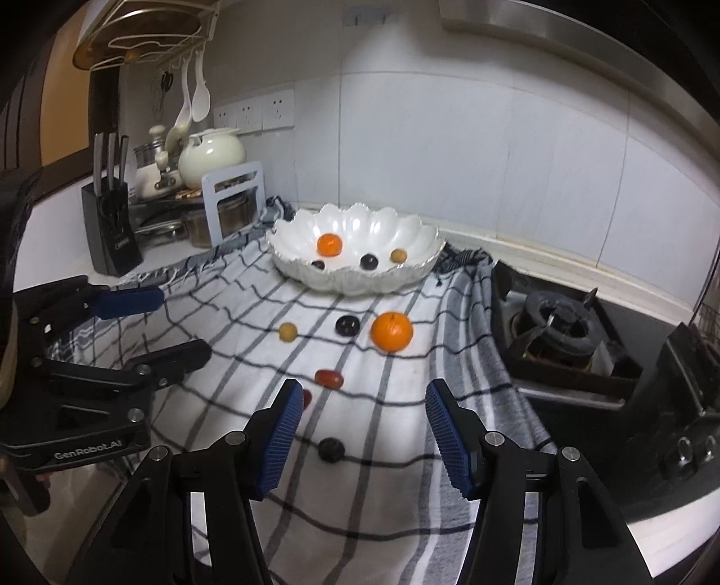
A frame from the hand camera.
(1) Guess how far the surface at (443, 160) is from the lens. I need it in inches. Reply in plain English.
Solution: From the viewpoint of this photo, the surface at (443, 160) is 17.8in away.
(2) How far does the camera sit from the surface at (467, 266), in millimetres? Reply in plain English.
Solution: Seen from the camera, the surface at (467, 266) lies at a depth of 452mm.
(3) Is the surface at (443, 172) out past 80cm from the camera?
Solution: No.
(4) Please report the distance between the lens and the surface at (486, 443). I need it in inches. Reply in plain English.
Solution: The depth of the surface at (486, 443) is 2.9in.
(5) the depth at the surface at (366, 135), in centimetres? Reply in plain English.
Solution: The range from the camera to the surface at (366, 135) is 46.9cm.
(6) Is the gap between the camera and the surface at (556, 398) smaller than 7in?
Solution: No.
